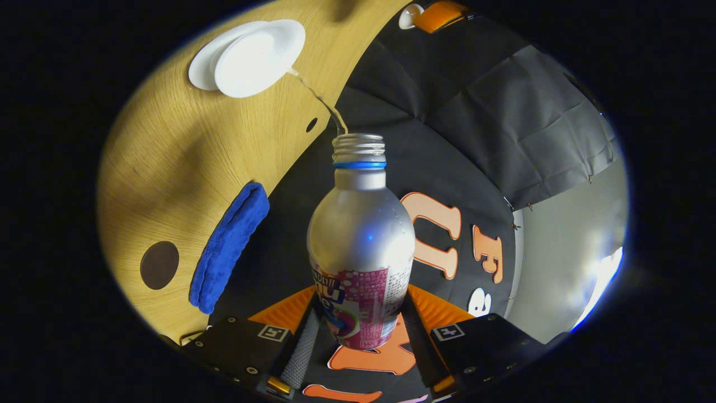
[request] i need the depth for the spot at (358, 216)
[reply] About 8.4 cm
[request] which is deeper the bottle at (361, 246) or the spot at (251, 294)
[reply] The spot at (251, 294)
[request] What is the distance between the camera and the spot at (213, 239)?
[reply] About 22.2 cm
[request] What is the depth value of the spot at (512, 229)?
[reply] About 94.2 cm
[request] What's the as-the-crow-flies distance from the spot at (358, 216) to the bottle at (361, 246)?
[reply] About 1.6 cm
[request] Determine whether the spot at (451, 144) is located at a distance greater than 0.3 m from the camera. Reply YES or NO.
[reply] YES
